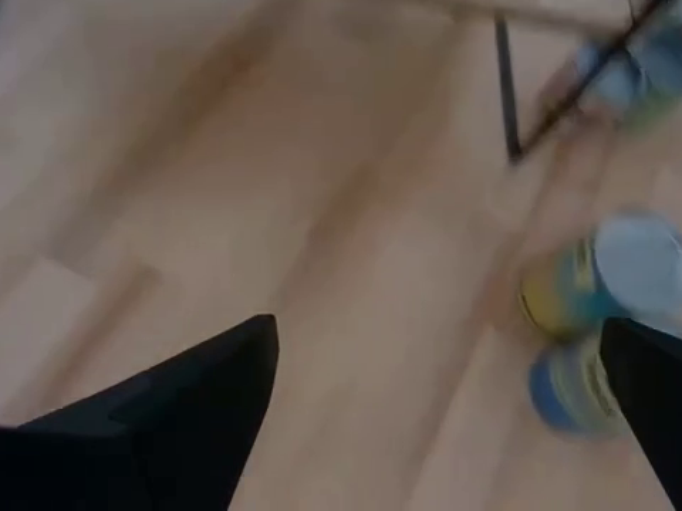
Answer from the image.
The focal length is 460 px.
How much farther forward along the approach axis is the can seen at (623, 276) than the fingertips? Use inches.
About 5.8 in
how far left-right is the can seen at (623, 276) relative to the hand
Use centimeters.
11.3 cm to the right
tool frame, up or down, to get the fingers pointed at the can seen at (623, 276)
Down
